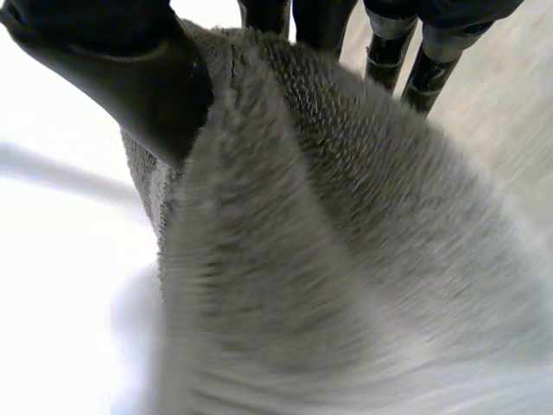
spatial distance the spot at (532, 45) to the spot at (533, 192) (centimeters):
25.7
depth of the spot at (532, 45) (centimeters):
58.5
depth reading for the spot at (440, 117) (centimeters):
68.4
